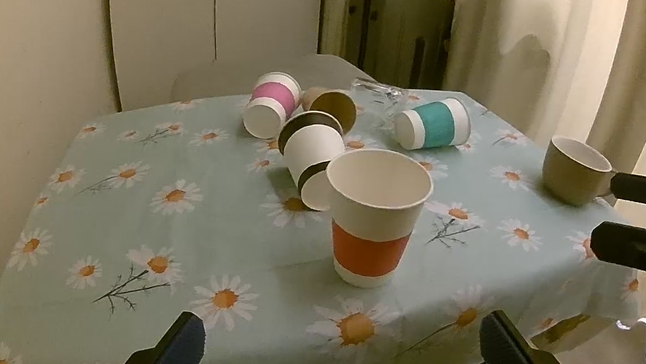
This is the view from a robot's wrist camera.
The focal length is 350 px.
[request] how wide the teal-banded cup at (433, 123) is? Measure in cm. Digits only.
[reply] 6
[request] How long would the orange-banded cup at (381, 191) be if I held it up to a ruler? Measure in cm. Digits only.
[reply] 10
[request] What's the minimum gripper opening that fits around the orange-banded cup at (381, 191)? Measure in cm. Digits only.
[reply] 6
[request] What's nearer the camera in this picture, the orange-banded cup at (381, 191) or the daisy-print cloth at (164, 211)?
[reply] orange-banded cup
